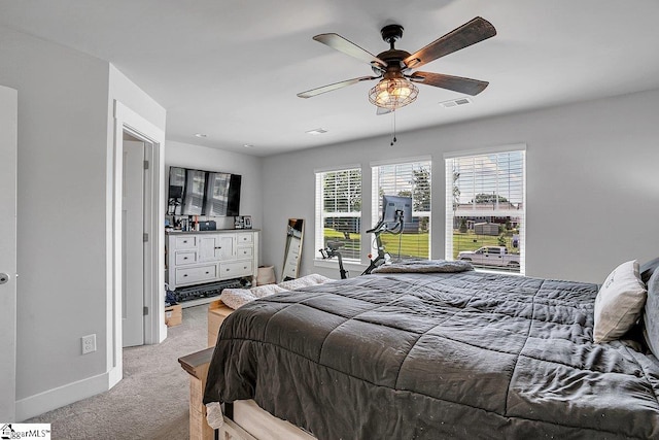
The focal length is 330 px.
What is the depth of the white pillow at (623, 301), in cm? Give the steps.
Opposite edges: (621, 264), (619, 338)
Actual size ~ 28.2 cm
Size in pixels = sqrt((621 - 619)**2 + (338 - 264)**2) = 74 px
Depth = focal length * actual size / size in pixels = 330 * 28.2 / 74 = 125.8 cm
